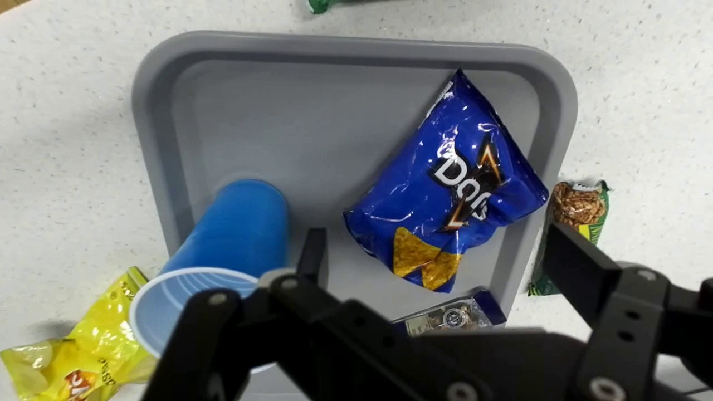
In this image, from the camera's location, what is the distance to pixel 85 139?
29.6 centimetres

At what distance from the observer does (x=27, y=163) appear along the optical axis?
304mm

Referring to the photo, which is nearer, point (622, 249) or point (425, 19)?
point (425, 19)

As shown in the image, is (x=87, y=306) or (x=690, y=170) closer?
(x=690, y=170)

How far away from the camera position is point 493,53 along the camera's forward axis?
0.261 metres

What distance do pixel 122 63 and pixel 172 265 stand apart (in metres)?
0.147

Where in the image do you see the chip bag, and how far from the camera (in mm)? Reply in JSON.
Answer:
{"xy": [423, 178], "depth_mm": 276}

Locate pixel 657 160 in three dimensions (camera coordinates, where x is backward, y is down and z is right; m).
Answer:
(-0.328, -0.028, 0.240)

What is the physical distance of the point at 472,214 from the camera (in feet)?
0.921

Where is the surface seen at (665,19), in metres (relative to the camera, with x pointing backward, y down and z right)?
(-0.270, -0.117, 0.203)

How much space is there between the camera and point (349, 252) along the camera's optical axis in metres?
0.361

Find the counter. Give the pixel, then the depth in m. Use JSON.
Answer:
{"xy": [640, 83], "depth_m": 0.293}

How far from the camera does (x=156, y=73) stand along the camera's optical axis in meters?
0.256

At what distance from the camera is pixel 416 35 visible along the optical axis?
0.881 feet

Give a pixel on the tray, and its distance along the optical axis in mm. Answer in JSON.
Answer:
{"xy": [323, 122], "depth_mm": 296}

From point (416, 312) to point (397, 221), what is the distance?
0.522ft

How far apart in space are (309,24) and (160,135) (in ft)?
0.421

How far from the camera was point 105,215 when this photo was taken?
0.332 m

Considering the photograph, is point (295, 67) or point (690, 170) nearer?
point (295, 67)

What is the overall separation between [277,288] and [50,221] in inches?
12.59

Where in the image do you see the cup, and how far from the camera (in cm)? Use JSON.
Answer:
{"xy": [245, 228], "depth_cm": 25.2}
